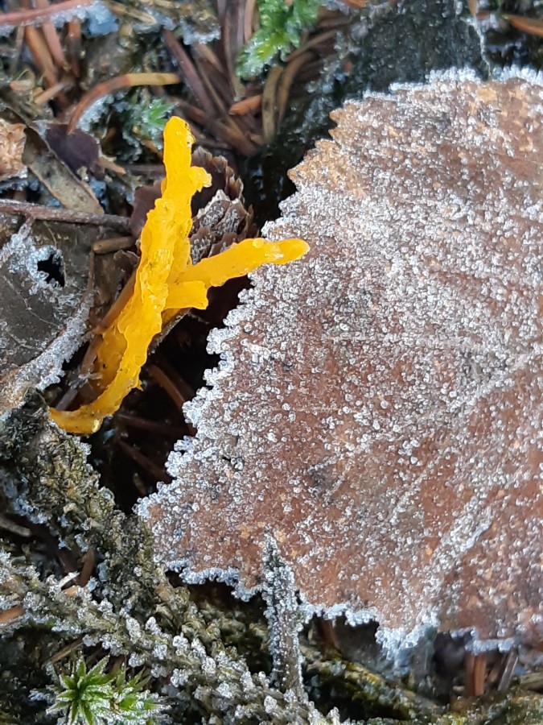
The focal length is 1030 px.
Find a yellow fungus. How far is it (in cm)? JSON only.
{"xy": [164, 282], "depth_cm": 11.0}
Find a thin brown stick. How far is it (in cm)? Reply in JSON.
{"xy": [116, 87], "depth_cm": 13.2}
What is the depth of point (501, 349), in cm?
12.1
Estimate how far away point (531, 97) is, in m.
0.127
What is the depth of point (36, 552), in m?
0.119
